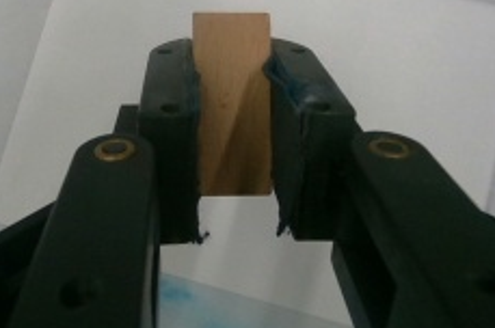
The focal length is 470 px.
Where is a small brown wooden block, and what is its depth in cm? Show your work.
Position in the image: (232, 96)
Endpoints: (232, 14), (232, 195)
Span in the image = 195 − 14 = 181 px
Physical span ≈ 4.0 cm
Distance from the camera = focal length × physical span ÷ span in the image = 470 × 4.0 ÷ 181 = 10.4 cm
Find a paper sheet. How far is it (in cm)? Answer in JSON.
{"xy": [413, 78], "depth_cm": 14.5}
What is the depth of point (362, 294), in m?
0.073
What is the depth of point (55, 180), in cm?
14.7
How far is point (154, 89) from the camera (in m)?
0.089
